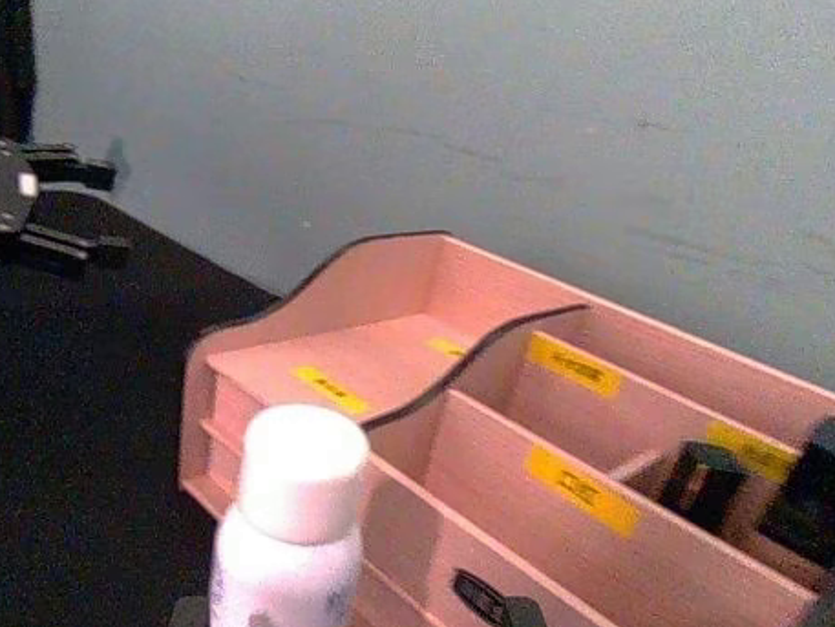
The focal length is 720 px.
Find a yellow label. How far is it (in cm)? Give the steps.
Pixel: (560, 474)
Endpoints: (528, 455), (635, 525)
Apparent size = sqrt((635 - 528)^2 + (525 - 455)^2) = 128 px
Actual size: about 5.0 cm
Depth = focal length * actual size / apparent size = 720 * 5.0 / 128 = 28.1 cm
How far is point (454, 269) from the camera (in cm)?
46.0
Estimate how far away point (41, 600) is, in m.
0.323
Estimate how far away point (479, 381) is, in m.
0.350
